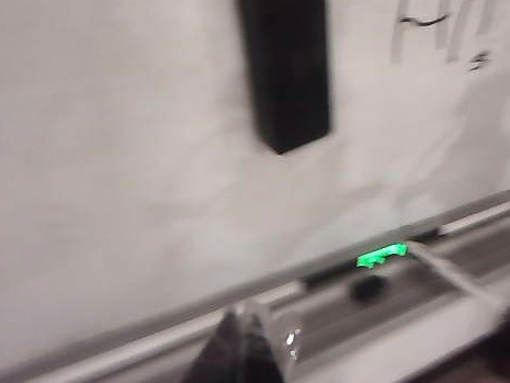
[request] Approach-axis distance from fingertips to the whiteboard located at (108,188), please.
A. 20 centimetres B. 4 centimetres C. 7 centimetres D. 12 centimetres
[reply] A.
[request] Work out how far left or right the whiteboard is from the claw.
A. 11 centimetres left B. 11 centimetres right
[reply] A.
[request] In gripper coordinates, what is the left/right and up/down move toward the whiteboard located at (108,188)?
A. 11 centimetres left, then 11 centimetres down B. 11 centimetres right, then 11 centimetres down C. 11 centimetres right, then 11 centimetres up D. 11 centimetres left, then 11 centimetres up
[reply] A.
